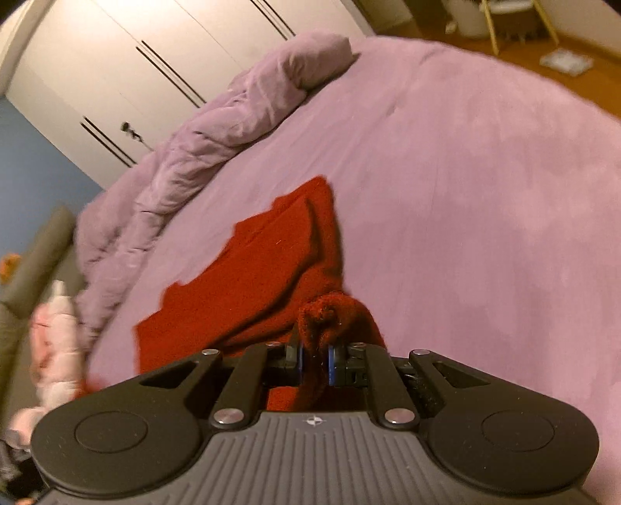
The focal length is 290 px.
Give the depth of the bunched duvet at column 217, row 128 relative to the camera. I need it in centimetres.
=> That's 77.2 centimetres.
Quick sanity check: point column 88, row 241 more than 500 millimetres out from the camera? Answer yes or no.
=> Yes
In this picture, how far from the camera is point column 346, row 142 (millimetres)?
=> Around 443 millimetres.
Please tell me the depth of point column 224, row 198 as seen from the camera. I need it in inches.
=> 26.2 inches.
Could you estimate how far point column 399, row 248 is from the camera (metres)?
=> Around 0.264 metres.
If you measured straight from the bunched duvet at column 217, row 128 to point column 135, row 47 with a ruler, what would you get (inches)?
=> Just about 62.9 inches.
